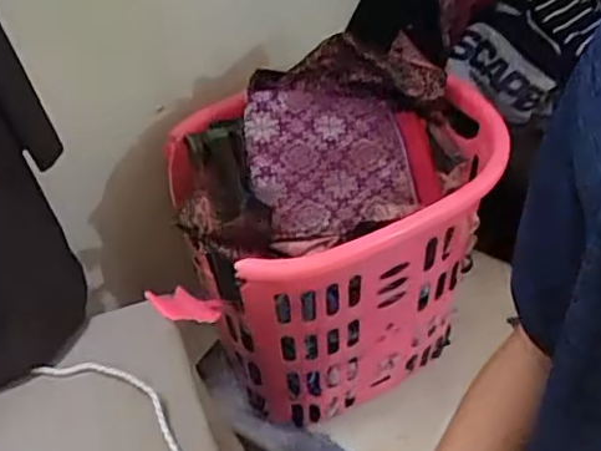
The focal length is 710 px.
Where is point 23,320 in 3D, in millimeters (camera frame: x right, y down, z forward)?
(-291, 100, 749)

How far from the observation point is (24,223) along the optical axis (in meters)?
0.717

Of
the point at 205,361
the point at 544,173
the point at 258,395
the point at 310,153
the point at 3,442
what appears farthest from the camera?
the point at 205,361

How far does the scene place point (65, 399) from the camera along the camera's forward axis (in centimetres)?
75.0

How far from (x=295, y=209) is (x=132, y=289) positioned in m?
0.348

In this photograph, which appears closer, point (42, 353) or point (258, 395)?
point (42, 353)

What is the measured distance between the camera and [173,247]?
112.9 cm

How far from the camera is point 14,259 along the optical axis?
2.374 feet

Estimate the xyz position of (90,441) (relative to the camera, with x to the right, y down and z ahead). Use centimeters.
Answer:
(-21.5, 22.1, 73.2)

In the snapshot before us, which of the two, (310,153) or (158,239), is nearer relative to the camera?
(310,153)

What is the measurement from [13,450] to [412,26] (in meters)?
0.928

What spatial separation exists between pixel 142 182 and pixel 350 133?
321mm

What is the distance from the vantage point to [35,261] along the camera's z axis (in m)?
0.739

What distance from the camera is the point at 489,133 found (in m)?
0.982

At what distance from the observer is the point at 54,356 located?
0.773 metres

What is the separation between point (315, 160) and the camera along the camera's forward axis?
936mm

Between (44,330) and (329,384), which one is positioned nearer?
(44,330)

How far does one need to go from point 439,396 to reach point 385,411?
9.2cm

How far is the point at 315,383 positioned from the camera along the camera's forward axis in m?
1.011

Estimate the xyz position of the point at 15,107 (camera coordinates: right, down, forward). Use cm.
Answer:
(-28.9, -11.9, 72.4)

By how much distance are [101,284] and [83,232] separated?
0.088m

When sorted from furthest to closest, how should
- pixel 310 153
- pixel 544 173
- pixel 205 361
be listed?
pixel 205 361
pixel 310 153
pixel 544 173

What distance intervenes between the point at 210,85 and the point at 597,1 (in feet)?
2.029
